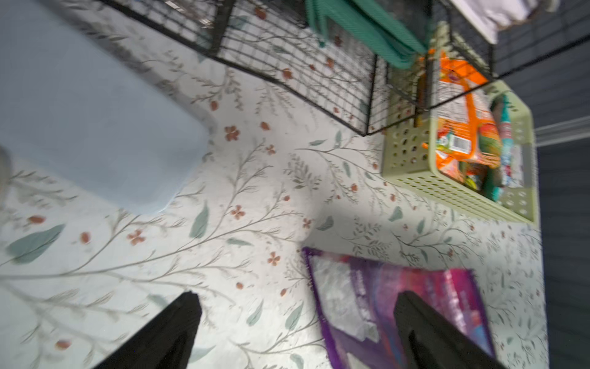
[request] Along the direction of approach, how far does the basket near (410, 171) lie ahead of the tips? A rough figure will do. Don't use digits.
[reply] One hundred eighty-three millimetres
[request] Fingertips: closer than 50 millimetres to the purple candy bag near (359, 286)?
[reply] Nope
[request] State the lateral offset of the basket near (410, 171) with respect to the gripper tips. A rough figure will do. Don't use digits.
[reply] One hundred fifty millimetres to the right
